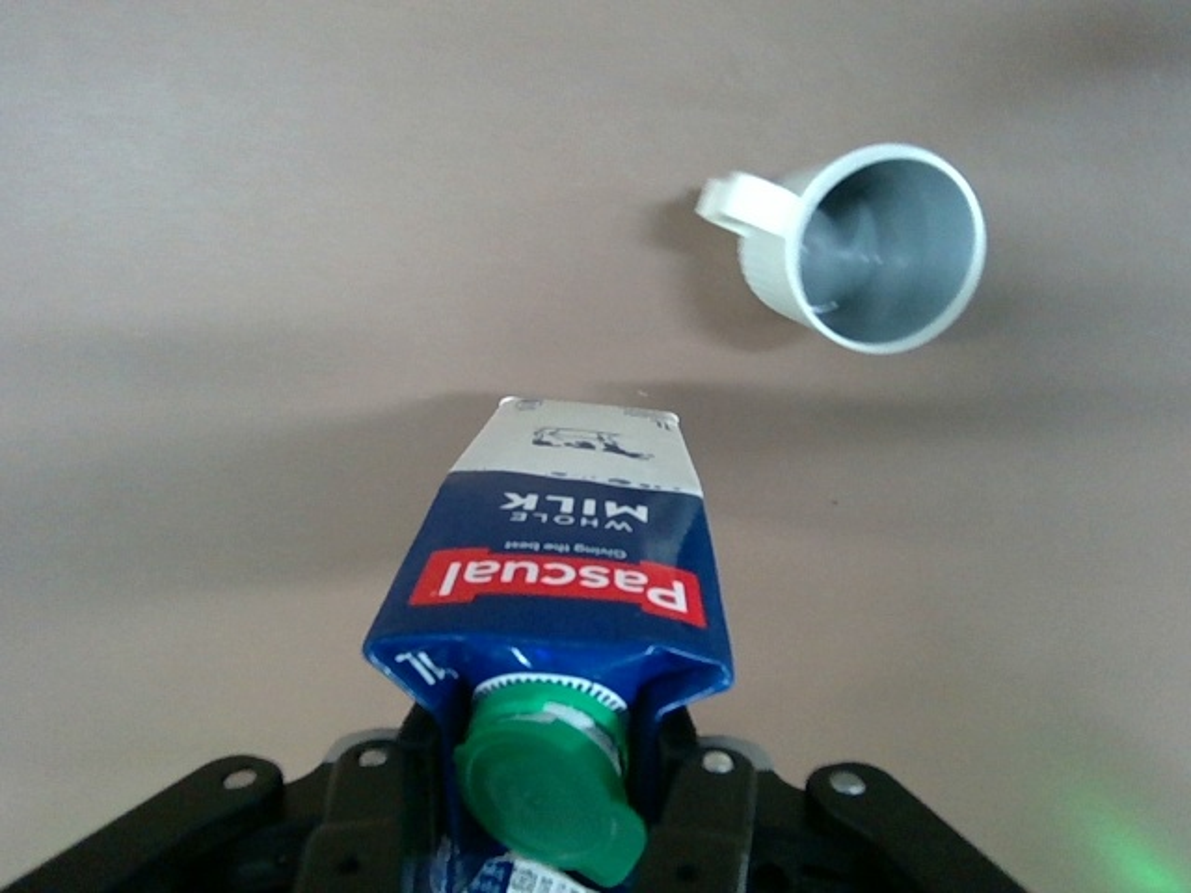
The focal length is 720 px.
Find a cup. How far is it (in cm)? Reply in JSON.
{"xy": [866, 246], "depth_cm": 39.4}
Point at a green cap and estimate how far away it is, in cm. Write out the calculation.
Pixel: (540, 761)
Opposite edges: (527, 857), (589, 695)
Span in the image = √((589 - 527)² + (857 - 695)²) = 173 px
Real span ≈ 3.0 cm
Depth = focal length × real span / span in the image = 720 × 3.0 / 173 = 12.5 cm
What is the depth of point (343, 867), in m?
0.084
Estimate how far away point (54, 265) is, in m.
0.368
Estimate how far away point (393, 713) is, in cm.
46.4
